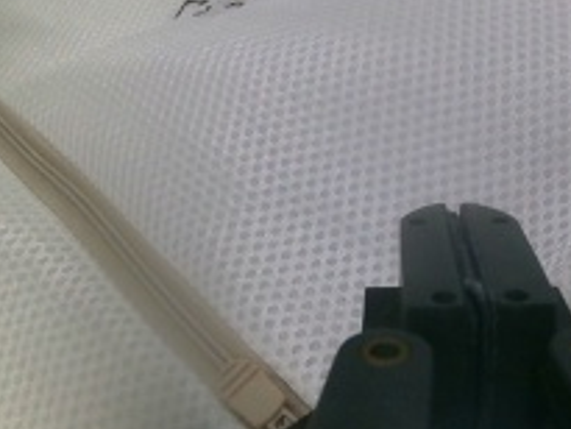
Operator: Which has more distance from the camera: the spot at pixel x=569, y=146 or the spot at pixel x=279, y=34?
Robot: spot at pixel x=279, y=34
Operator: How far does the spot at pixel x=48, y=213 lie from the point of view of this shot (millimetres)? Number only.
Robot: 198
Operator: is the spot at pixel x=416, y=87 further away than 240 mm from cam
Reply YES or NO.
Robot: NO
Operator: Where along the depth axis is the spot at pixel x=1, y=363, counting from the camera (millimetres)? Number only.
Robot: 174
